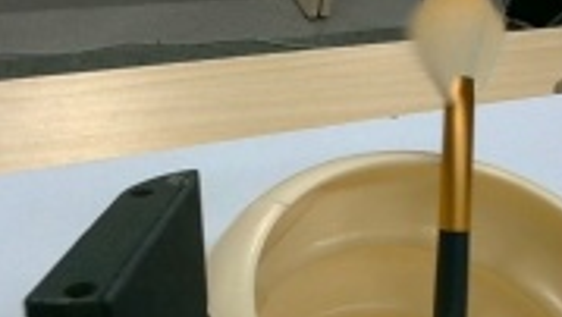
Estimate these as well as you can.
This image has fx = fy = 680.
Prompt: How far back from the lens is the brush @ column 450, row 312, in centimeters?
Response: The brush @ column 450, row 312 sits about 13.5 centimeters away.

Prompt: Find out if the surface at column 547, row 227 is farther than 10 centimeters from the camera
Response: Yep.

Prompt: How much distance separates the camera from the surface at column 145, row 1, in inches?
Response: Estimated at 69.1 inches.

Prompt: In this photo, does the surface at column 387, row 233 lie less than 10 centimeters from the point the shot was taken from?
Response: Nope.

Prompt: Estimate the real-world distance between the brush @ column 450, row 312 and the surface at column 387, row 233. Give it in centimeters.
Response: Just about 4.3 centimeters.

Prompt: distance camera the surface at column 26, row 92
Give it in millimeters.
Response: Around 369 millimeters.

